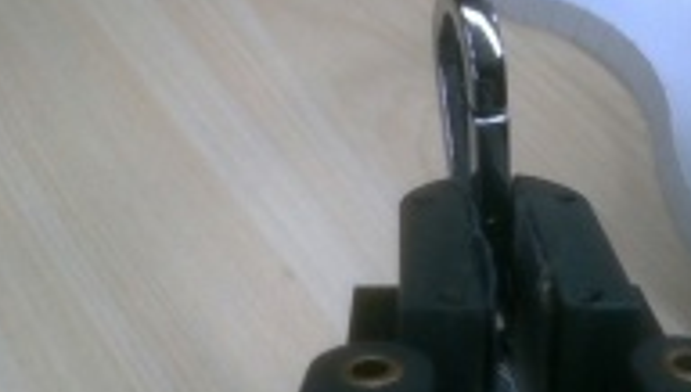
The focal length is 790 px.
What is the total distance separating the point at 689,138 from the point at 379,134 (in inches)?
3.84

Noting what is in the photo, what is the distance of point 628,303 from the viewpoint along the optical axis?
0.073m

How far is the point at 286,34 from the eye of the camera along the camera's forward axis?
11.08 inches

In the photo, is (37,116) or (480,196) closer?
(480,196)

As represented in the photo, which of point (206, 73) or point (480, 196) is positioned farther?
point (206, 73)

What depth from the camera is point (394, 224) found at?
0.237m

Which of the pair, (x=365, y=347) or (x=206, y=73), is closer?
(x=365, y=347)

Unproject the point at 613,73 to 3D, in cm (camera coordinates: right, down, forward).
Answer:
(9.5, -4.3, 26.8)

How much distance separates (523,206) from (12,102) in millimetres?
219

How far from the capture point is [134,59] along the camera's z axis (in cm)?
27.6

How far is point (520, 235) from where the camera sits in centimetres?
9.0

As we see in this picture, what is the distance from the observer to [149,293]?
0.226 m

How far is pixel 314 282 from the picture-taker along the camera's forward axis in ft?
0.743

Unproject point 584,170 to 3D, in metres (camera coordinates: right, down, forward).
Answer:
(0.077, -0.008, 0.246)

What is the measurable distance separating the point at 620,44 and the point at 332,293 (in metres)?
0.132

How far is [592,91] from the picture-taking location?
264mm

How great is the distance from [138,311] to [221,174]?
0.163 ft
